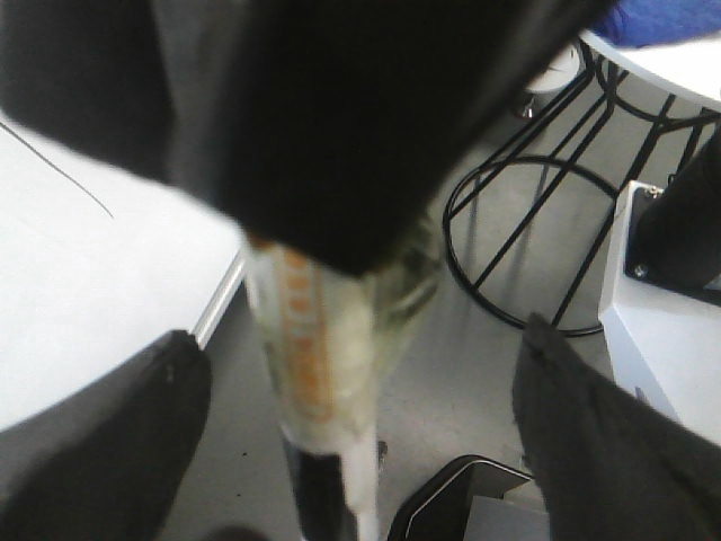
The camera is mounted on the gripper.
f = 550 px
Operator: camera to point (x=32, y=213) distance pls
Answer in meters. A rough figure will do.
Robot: 0.32
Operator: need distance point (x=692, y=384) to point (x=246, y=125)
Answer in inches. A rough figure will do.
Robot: 17
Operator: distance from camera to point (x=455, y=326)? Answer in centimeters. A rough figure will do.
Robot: 127
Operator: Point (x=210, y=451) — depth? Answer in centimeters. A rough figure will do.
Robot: 109
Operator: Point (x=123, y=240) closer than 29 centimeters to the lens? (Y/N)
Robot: N
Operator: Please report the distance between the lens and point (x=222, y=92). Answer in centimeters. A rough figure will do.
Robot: 5
